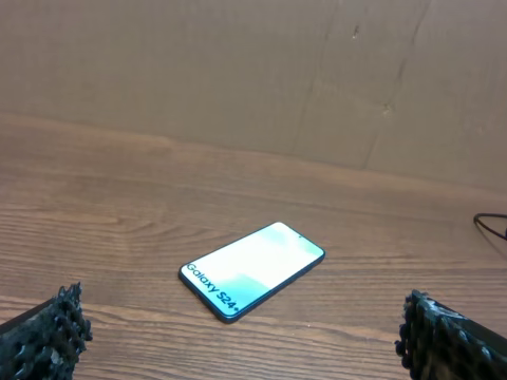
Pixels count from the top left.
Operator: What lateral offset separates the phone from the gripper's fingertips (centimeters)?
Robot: left 0.6
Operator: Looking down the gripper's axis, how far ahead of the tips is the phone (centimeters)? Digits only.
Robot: 19.4
